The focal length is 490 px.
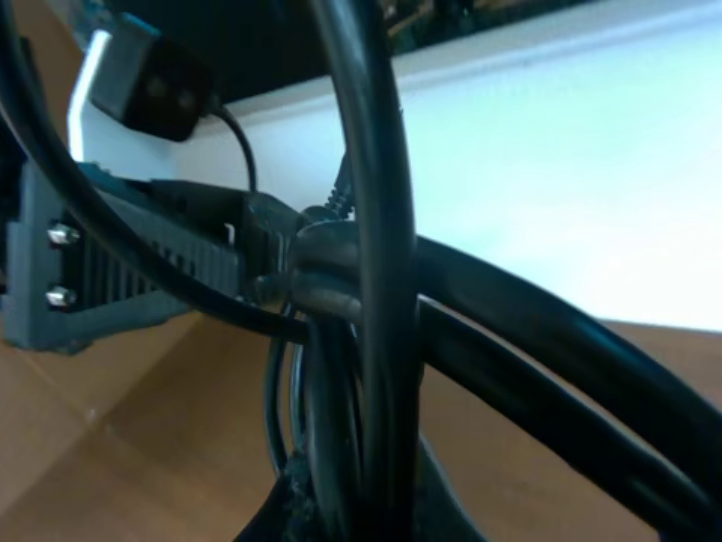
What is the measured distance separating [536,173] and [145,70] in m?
0.471

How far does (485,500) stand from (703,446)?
1.770 ft

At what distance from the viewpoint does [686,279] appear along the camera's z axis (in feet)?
1.817

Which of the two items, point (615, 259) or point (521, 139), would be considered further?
point (615, 259)

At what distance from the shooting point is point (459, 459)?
0.589m

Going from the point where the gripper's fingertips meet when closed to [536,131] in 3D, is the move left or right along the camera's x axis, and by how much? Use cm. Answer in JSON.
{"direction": "right", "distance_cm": 19.3}

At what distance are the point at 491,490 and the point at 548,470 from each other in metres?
0.067

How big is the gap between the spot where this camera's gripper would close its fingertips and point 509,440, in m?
0.543

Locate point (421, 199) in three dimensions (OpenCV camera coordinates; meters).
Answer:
(0.088, -0.103, 0.700)

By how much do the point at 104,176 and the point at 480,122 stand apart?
47.7cm

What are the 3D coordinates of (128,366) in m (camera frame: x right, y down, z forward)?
(-0.482, 0.198, 1.026)

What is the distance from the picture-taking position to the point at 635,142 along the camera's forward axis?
0.484 meters

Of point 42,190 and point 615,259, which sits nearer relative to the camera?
point 42,190

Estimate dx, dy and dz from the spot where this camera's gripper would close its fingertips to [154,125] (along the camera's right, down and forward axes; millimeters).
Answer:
(-96, -100, 128)

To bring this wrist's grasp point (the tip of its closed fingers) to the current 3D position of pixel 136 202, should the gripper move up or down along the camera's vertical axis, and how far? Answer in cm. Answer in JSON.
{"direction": "up", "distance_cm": 5.9}

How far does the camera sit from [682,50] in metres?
0.412

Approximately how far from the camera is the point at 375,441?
0.235 ft

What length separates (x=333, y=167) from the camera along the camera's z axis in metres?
0.759

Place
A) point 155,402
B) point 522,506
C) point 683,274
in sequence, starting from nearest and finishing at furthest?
1. point 522,506
2. point 683,274
3. point 155,402

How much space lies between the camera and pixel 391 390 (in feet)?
0.230

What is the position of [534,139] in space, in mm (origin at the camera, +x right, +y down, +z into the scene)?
(196, -148, 543)

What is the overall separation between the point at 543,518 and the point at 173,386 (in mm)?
728

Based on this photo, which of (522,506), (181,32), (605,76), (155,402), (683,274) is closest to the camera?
(605,76)

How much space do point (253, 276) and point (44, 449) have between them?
90.1cm

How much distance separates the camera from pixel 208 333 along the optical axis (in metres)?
1.072

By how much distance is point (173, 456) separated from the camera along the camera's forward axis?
802 millimetres
